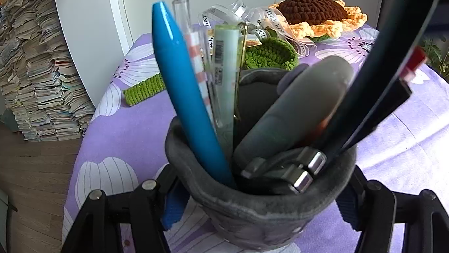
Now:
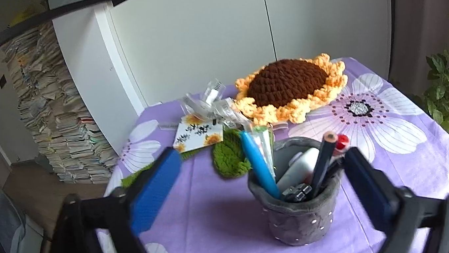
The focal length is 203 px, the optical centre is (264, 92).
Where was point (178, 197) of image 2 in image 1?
hidden
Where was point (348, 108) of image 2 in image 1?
[361, 46]
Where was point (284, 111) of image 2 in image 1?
[322, 27]
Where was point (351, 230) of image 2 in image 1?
[398, 128]
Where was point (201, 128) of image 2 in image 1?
hidden
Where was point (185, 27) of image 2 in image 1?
out of view
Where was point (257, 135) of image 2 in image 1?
moved
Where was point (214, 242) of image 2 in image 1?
hidden
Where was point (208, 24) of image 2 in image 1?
out of view
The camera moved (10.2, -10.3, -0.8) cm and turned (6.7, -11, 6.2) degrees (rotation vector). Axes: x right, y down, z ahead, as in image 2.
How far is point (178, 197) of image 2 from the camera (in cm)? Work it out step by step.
In image 1: hidden, so can't triangulate
Estimated depth ≈ 24.1 cm
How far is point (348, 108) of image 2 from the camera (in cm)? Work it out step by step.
In image 1: (361, 46)
Lens distortion: too large to triangulate
Estimated depth ≈ 34.0 cm
